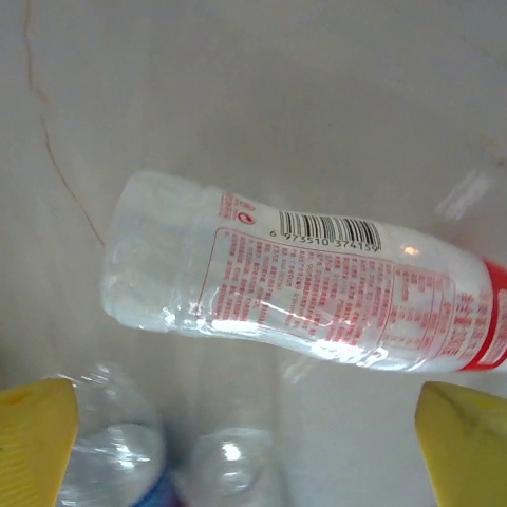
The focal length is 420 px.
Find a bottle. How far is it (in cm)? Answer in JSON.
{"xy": [205, 261], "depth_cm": 12.4}
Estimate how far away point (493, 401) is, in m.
0.08
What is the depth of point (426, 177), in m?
0.17
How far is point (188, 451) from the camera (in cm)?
22.5
